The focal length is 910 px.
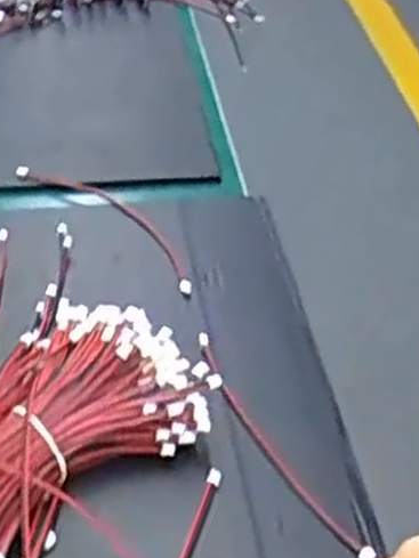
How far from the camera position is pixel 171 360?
464 mm

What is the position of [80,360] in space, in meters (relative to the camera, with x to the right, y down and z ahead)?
(-0.066, 0.041, 0.460)

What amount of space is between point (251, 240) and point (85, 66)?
0.273 meters

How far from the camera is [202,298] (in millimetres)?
559

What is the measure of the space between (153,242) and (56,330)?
11.4 centimetres

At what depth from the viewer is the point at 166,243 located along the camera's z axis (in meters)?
0.585

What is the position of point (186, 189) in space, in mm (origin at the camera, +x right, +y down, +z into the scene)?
(-16, -62, 627)

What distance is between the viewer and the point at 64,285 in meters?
0.563

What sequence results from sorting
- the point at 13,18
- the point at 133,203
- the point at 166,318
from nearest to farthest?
1. the point at 166,318
2. the point at 133,203
3. the point at 13,18

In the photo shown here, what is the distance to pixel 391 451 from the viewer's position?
7.185 feet

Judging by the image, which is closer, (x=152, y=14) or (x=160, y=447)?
(x=160, y=447)

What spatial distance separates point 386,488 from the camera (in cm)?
215.1

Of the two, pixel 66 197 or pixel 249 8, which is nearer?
pixel 66 197

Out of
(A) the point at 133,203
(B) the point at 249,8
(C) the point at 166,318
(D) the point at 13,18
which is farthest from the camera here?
(B) the point at 249,8

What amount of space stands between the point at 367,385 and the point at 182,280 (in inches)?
66.62

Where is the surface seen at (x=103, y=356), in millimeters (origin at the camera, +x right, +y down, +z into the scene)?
(-54, 39, 460)

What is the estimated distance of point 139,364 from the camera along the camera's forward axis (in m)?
0.459

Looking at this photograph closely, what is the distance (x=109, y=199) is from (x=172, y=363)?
0.189 m

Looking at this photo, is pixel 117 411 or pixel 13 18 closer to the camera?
pixel 117 411

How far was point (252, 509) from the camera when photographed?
0.461m

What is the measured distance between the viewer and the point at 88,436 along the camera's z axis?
17.48 inches

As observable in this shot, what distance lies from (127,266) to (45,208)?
86 millimetres

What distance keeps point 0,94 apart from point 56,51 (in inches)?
2.93
